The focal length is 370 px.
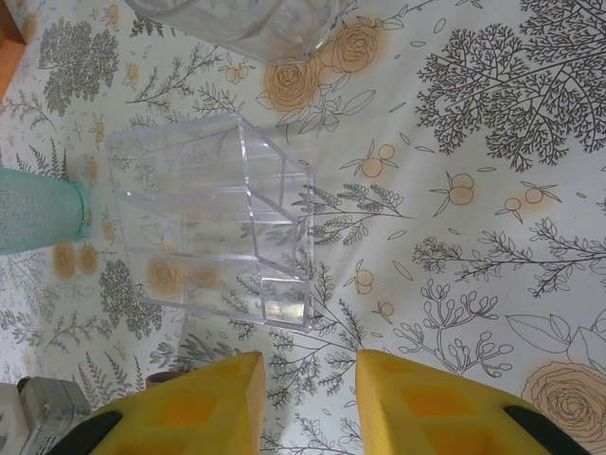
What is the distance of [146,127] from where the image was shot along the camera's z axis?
0.954ft

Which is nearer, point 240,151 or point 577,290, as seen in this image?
point 577,290

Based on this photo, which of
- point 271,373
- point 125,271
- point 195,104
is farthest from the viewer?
point 125,271

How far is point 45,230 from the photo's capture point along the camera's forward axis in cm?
30.3

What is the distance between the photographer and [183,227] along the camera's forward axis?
0.27m

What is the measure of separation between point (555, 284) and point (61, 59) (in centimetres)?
43.3

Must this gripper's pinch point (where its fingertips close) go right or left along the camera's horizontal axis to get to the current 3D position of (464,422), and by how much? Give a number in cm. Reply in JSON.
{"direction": "right", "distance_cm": 2.4}

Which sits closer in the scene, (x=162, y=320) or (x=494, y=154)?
(x=494, y=154)

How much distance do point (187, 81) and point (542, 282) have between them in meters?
0.25

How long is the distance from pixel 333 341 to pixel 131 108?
0.24 m

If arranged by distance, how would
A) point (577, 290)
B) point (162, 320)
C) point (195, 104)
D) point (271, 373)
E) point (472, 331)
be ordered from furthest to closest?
point (162, 320)
point (195, 104)
point (271, 373)
point (472, 331)
point (577, 290)

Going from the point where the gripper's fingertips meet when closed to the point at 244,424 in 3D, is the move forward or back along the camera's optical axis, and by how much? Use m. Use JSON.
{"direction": "back", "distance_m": 0.025}

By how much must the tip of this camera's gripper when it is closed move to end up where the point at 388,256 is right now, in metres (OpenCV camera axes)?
(0.043, -0.020, 0.104)

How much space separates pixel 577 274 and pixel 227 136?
8.20 inches

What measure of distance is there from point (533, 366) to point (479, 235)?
0.06 meters

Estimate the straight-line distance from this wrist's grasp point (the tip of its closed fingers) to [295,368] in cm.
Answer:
14.6

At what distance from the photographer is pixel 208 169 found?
0.846ft

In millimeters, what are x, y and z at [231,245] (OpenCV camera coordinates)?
(-50, 13, 251)

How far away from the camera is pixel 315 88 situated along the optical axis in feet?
0.70

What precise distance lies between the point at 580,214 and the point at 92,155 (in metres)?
0.36

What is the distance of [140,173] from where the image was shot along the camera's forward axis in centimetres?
29.5

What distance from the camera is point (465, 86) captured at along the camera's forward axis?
17.6cm

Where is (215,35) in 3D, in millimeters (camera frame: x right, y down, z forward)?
(-41, -88, 168)

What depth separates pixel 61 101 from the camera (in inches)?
13.82

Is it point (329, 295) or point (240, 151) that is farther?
point (240, 151)

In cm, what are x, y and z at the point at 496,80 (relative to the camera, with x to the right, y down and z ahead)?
(8.8, -6.8, 16.9)

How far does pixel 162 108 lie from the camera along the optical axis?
28.0cm
